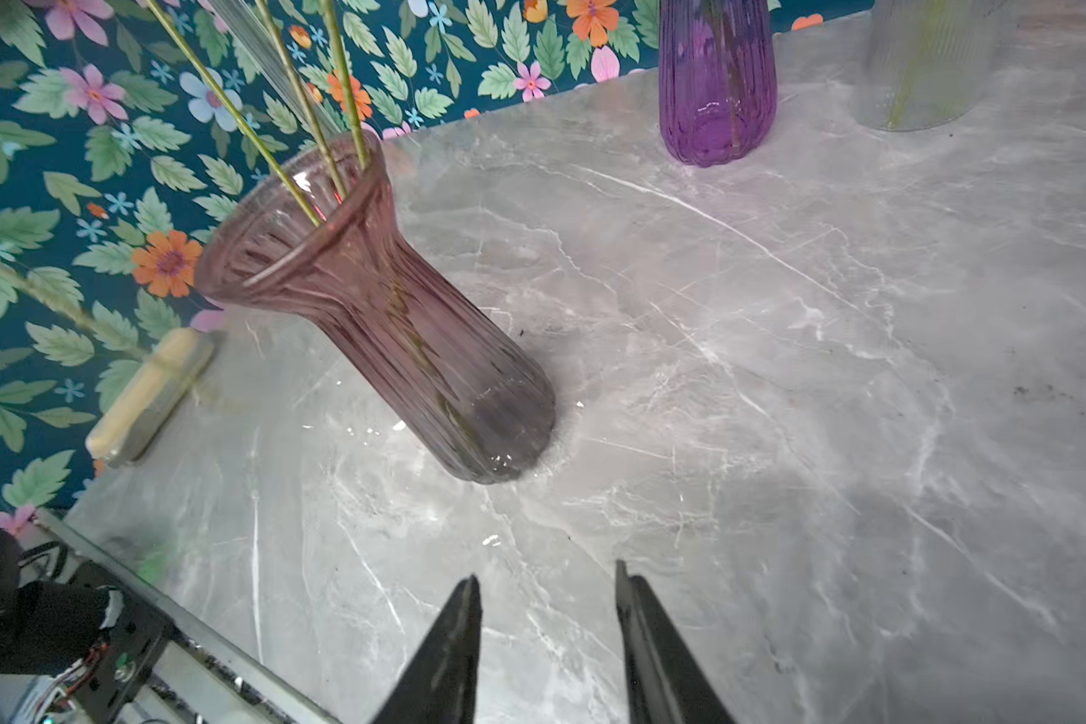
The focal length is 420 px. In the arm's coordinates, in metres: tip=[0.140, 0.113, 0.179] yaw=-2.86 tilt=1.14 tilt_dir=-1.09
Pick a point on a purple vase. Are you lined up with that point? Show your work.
Purple vase: at (716, 37)
Going straight down, the gripper lands at: (671, 648)
Offset right in the picture ≈ 0.121 m
Offset up in the picture ≈ 0.386 m
Picture right, in the arm's axes = (cos(yaw), sin(yaw)) = (cos(-2.86), sin(-2.86)) = (-0.961, -0.278)
Picture up, in the arm's axes = (-sin(yaw), cos(yaw)) = (0.278, -0.961)
Move = offset right × picture right + offset up × picture up = 0.121 × (-0.961, -0.278) + 0.386 × (0.278, -0.961) = (-0.009, -0.405) m
New position = tip + move = (0.140, 0.113) + (-0.009, -0.405) = (0.131, -0.292) m
Length of the move = √((-0.009)² + (-0.405)²) = 0.405 m
Lined up (within 0.02 m)? 0.405 ≥ 0.02, so no
